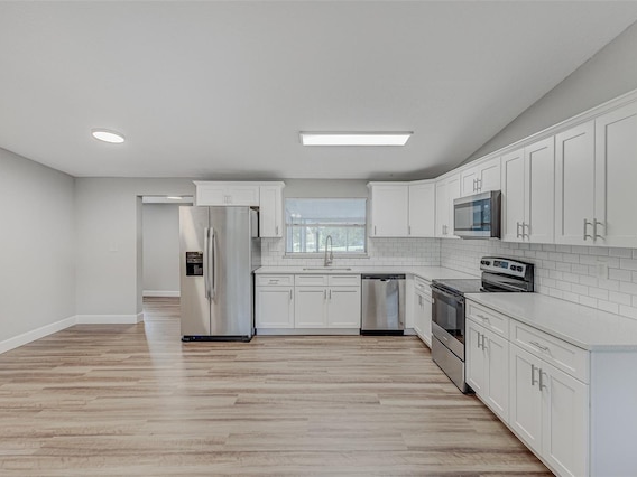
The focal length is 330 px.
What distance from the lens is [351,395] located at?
2.99 m

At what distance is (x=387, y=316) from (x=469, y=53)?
338 centimetres

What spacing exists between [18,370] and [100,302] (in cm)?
183

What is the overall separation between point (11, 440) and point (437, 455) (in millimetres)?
3006

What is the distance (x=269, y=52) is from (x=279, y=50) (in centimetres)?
8

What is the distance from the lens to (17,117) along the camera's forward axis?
3293 mm

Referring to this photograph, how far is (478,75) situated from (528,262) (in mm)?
1768

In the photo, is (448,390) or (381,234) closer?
(448,390)

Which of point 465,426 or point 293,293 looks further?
point 293,293

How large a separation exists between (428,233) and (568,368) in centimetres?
306

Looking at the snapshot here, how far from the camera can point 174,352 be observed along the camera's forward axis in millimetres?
4117

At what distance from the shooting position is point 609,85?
2.35 m

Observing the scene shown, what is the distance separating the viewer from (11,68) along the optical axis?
2.59 meters

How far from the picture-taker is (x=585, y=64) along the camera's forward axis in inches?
100

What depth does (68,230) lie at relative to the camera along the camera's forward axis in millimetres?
5160

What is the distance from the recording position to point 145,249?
7.79 meters

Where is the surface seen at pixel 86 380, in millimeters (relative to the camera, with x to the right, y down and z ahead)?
(-2324, 1425, 3328)

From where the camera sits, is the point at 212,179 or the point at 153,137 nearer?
the point at 153,137

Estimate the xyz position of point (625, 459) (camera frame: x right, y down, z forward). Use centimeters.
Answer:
(156, 113, 167)

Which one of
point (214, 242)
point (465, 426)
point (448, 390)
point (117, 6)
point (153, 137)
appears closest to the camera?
point (117, 6)

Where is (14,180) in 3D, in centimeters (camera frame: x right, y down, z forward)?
(-379, -72, 414)

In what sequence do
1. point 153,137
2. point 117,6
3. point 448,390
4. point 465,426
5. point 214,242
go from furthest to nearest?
point 214,242
point 153,137
point 448,390
point 465,426
point 117,6

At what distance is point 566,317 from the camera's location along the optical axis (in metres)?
2.17
